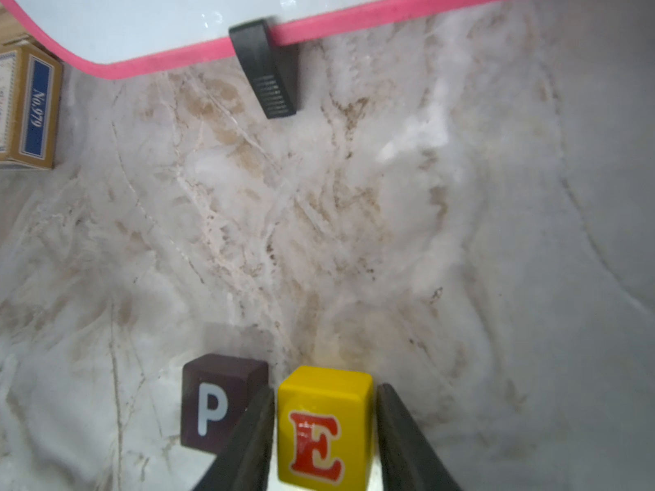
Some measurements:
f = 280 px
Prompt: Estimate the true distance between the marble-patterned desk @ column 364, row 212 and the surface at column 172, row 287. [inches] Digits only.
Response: 3.8

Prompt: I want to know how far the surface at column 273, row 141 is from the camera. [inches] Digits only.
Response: 4.7

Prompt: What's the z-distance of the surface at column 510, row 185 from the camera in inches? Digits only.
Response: 3.5

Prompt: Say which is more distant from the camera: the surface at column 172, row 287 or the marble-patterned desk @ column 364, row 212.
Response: surface at column 172, row 287

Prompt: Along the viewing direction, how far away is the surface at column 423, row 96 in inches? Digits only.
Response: 3.9

